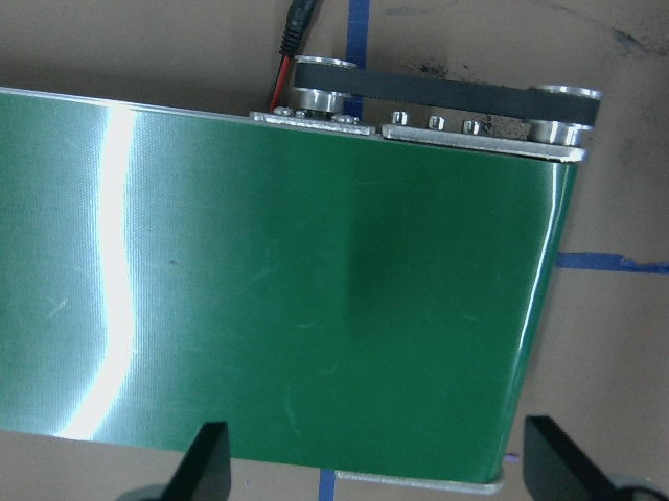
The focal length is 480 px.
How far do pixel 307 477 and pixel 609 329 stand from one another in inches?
8.19

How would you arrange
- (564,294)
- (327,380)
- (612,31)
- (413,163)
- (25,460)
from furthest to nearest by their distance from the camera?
(25,460) > (564,294) > (612,31) > (327,380) > (413,163)

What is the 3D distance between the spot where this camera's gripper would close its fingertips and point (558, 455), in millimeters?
59

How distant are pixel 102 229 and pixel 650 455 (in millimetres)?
343

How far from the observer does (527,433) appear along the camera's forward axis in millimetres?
143

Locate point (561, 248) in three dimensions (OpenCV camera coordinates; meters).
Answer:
(0.123, 0.001, 0.268)

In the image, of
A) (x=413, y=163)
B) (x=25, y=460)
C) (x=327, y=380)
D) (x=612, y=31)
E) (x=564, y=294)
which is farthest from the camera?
(x=25, y=460)

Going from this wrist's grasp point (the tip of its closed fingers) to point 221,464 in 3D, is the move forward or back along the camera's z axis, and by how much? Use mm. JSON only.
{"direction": "back", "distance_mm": 25}

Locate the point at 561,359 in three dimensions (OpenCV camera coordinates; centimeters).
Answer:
(13.1, 6.7, 28.7)

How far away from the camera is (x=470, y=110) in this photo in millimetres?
190

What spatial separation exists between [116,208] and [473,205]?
0.14 meters

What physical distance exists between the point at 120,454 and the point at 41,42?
24.6 centimetres

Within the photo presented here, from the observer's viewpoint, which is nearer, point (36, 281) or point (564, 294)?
point (36, 281)

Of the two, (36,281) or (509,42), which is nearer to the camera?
(36,281)

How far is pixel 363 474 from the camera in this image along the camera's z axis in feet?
0.73

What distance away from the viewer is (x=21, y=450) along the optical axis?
1.014ft

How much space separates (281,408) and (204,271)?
7.0 cm

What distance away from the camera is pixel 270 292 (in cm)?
20.3

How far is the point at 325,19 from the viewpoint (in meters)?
0.24

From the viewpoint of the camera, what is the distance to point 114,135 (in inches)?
7.41

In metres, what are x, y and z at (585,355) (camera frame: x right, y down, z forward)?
(0.145, 0.064, 0.286)

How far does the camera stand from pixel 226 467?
14.1cm

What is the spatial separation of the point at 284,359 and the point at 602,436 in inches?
8.69

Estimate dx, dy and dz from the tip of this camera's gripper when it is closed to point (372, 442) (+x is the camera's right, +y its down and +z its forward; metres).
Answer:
(0.004, 0.028, 0.058)

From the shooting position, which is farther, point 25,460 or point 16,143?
point 25,460

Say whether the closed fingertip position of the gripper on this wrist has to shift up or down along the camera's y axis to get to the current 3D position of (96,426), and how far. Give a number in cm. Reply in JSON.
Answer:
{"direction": "down", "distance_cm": 2.1}

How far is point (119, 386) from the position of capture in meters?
0.21
